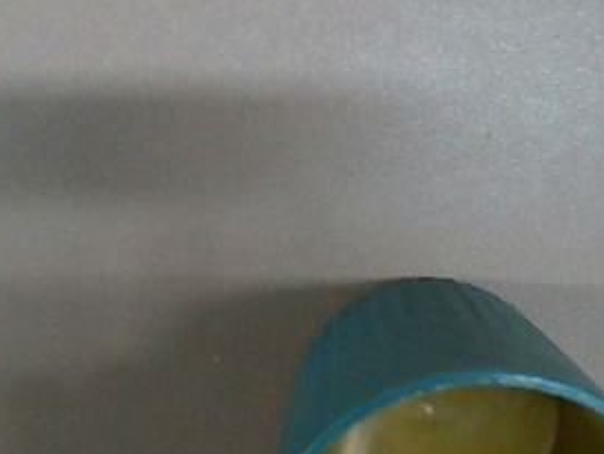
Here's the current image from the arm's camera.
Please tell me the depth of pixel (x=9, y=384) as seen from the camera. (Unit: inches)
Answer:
Approximately 9.4 in.
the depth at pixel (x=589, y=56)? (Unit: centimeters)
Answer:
Approximately 22.1 cm.
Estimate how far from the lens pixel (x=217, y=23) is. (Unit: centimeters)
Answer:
Approximately 22.3 cm.
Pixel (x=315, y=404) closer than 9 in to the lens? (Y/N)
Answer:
Y.
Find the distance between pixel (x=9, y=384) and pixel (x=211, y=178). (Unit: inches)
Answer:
Approximately 3.2 in.
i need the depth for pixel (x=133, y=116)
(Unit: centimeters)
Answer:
Approximately 22.7 cm.
